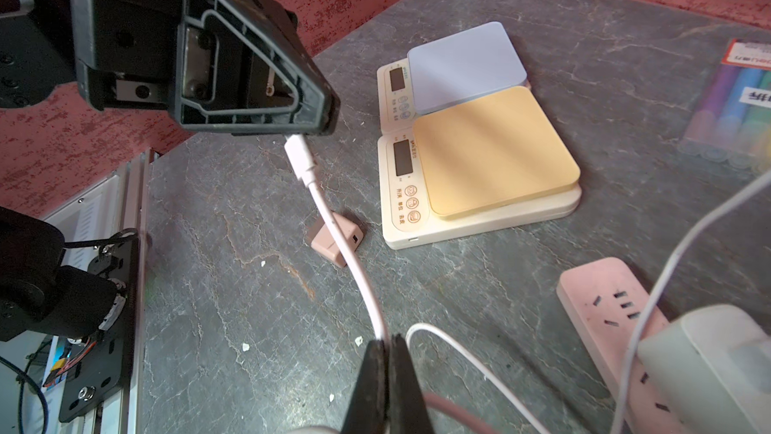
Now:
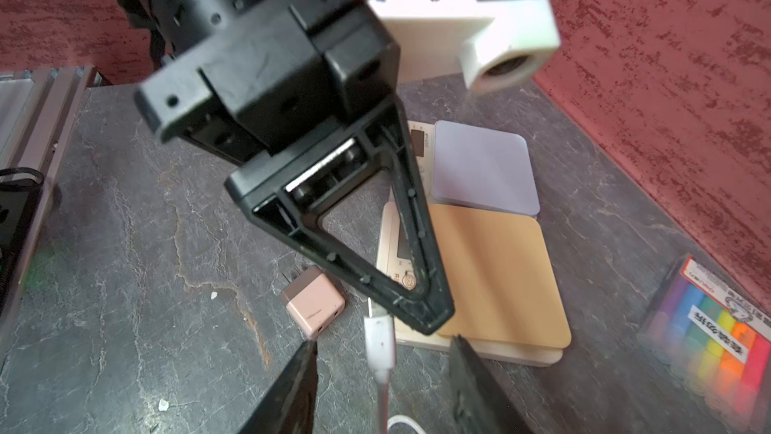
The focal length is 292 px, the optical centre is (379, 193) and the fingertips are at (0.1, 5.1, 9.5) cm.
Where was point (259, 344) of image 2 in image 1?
[303, 285]
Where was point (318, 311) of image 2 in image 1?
[336, 240]
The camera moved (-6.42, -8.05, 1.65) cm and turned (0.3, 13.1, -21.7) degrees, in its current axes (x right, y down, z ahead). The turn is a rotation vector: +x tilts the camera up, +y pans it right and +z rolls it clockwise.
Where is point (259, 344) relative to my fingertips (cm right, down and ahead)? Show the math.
Same point in image 1: (303, 285)
Lens distortion: small
Corrected for the turn = (303, 285) rotated by (-0.3, -13.1, 21.7) degrees = (194, 245)
Parallax in y = 245 − 344 = -99 px
Pixels from centre = 245 − 193 = 52 px
Depth = (focal length × move down − pixels from centre × move ahead) ÷ parallax = (292 × (-8.05) − 52 × 1.65) ÷ (-99) = (-2350.6 − 85.8) ÷ (-99) = -2436.4 ÷ (-99) = 24.6 cm
Right of the camera ≈ -10.1 cm
Down from the camera ≈ 11.9 cm
From the fingertips = (right, down, depth) − fingertips = (-10.1, 11.9, 24.6) − (0.1, 5.1, 9.5) = (-10.2, 6.8, 15.1) cm
Between the fingers? no
